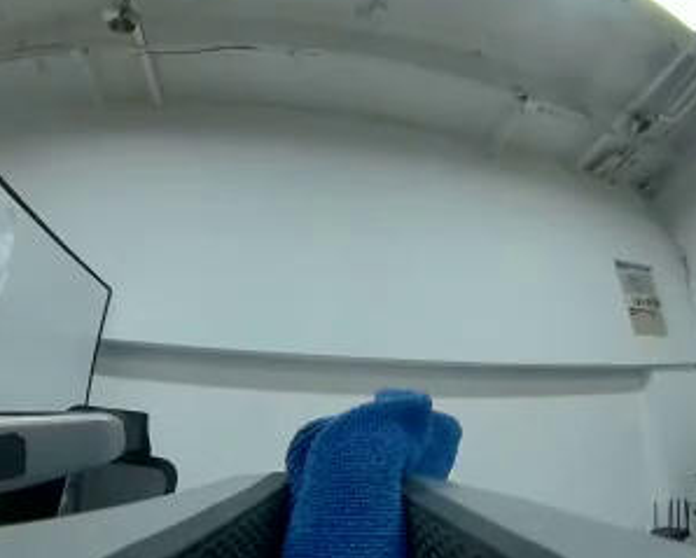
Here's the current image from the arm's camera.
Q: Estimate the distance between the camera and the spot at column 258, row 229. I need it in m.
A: About 1.67 m.
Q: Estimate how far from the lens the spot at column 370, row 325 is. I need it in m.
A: About 1.55 m.
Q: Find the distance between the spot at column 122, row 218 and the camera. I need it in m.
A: About 1.58 m.
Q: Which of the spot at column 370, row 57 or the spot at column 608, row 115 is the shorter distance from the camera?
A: The spot at column 370, row 57.
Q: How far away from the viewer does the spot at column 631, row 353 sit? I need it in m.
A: About 1.70 m.
